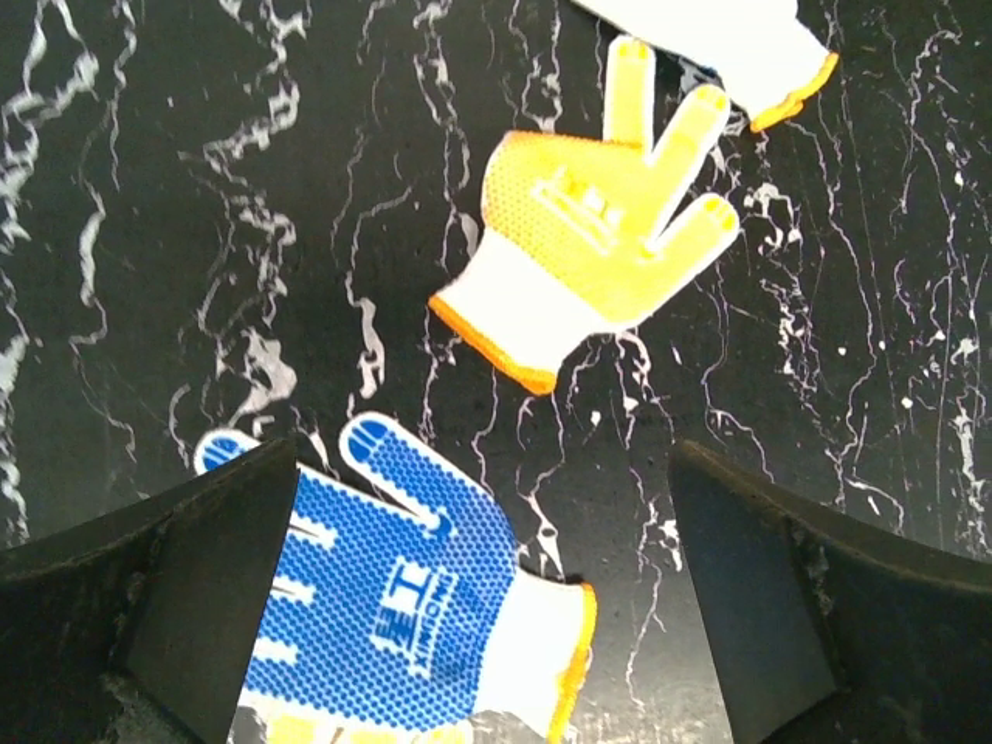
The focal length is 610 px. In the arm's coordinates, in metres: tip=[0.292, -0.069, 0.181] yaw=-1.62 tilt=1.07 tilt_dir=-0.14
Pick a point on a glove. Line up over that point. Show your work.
Glove: pixel (405, 620)
Where the gripper would land: (437, 476)
Error right in the image ≈ -0.015 m
Error up in the image ≈ -0.070 m
Image right, in the arm's axes = (cos(yaw), sin(yaw)) = (cos(-1.62), sin(-1.62)) = (-0.049, -0.999)
Image up, in the arm's axes = (-sin(yaw), cos(yaw)) = (0.999, -0.049)
Move = error right × image right + error up × image up = -0.015 × (-0.049, -0.999) + (-0.070) × (0.999, -0.049) = (-0.069, 0.018) m
New position = tip + move = (0.292, -0.069) + (-0.069, 0.018) = (0.223, -0.051) m
Length of the move = √((-0.069)² + 0.018²) = 0.071 m
Lined up before the move (within 0.02 m)? 0.071 ≥ 0.02, so no
